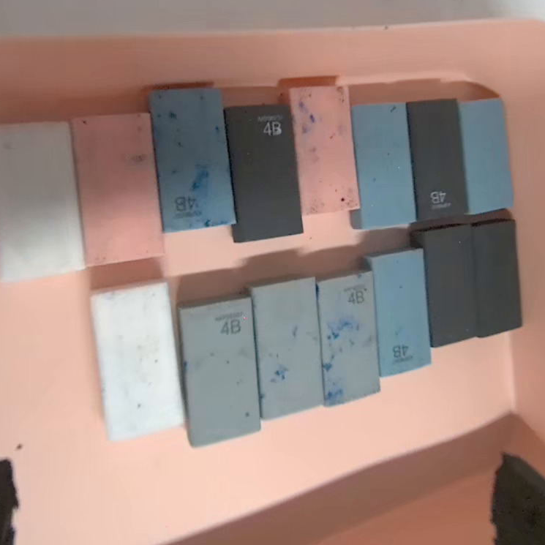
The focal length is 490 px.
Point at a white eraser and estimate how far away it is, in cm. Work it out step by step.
Pixel: (26, 149)
Edge pixels: (25, 124), (42, 276)
Size in the image = √((42 - 25)² + (276 - 124)²) = 153 px
Real size ≈ 4.4 cm
Depth = focal length × real size / size in the image = 490 × 4.4 / 153 = 14.1 cm
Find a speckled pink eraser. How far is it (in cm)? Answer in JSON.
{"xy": [319, 107], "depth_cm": 18.2}
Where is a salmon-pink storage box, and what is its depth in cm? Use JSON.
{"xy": [309, 533], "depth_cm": 19.2}
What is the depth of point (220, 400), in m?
0.168
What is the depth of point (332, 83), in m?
0.187
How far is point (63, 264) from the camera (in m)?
0.153
